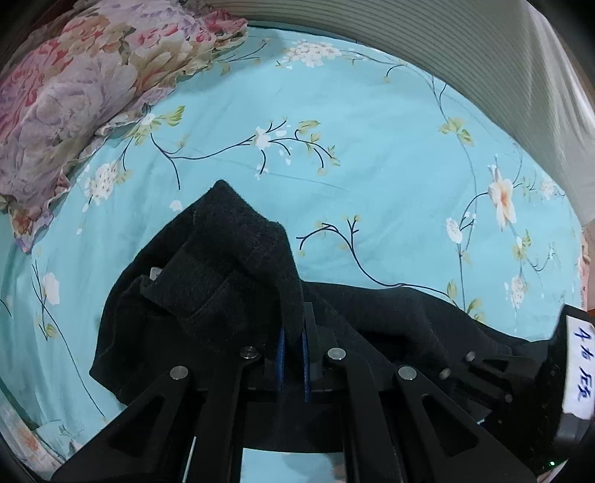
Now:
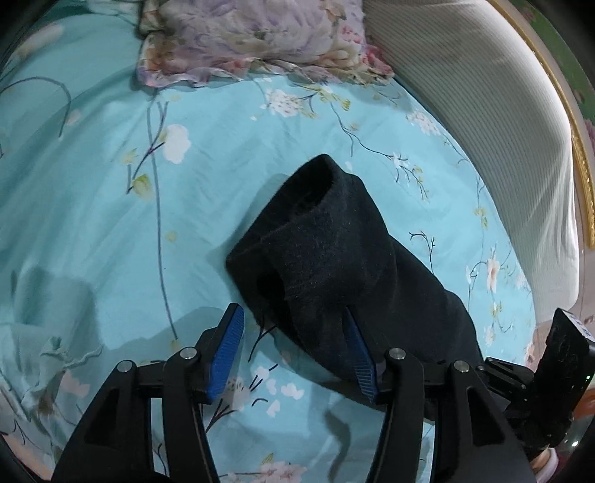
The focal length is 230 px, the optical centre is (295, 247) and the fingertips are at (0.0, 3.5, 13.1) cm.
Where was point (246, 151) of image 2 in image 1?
[84, 267]
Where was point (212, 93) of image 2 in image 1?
[56, 223]
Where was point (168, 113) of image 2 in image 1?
[38, 271]
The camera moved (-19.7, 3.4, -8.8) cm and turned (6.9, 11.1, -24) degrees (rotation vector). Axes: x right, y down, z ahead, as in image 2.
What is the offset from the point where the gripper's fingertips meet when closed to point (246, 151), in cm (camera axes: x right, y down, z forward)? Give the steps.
Same point in image 1: (84, 267)
Lens distortion: too large to triangulate
Depth ≈ 21.7 cm
Right of the camera ≈ -5.0 cm
Down from the camera ≈ -9.9 cm
Offset = (right, down, depth) − fingertips = (-5.0, -9.9, 21.7) − (0.0, 3.5, 13.1) = (-5.0, -13.4, 8.6) cm
Would the fingertips close on that exact spot? no
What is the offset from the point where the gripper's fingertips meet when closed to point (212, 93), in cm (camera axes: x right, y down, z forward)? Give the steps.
Same point in image 1: (56, 223)
Lens distortion: too large to triangulate
Depth ≈ 20.9 cm
Right of the camera ≈ -9.5 cm
Down from the camera ≈ -17.9 cm
Offset = (right, down, depth) − fingertips = (-9.5, -17.9, 20.9) − (0.0, 3.5, 13.1) = (-9.5, -21.4, 7.8) cm
Would the fingertips close on that exact spot? no
